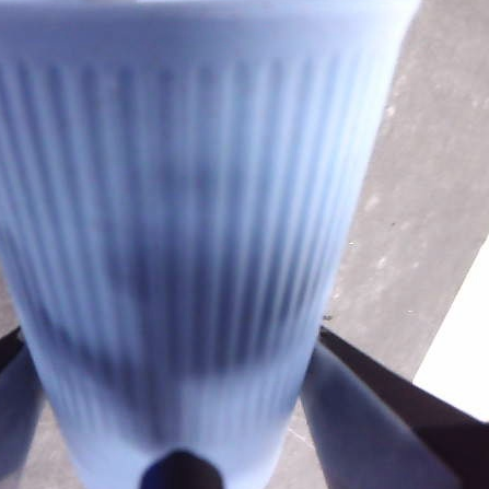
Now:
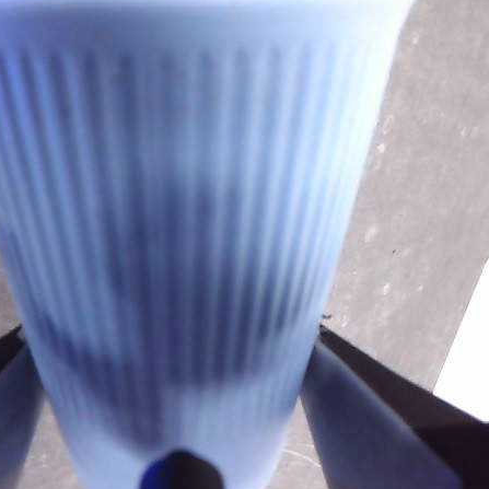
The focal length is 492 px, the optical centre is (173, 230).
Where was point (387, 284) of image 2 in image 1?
[383, 258]
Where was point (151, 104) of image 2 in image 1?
moved
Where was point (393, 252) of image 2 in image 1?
[392, 224]
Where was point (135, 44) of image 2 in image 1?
moved
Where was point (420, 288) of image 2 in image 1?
[416, 264]
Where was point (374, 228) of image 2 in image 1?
[375, 197]
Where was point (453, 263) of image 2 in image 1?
[451, 241]
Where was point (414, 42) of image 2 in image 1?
out of view
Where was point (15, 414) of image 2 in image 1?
on the gripper
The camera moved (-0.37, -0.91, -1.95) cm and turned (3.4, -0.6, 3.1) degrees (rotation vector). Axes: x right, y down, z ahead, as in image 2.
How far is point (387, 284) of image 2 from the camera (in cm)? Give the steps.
Same point in image 1: (383, 258)
Lens distortion: small
With the camera's turn undone = (383, 258) rotated by (-3.4, 0.6, -3.1) degrees = (392, 276)
Parallax in y = 276 - 284 = -8 px, too small to triangulate
Depth by eye ~ 46.1 cm
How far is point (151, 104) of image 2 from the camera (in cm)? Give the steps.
Same point in image 1: it moved, so can't triangulate
Depth by eye ~ 5.4 cm
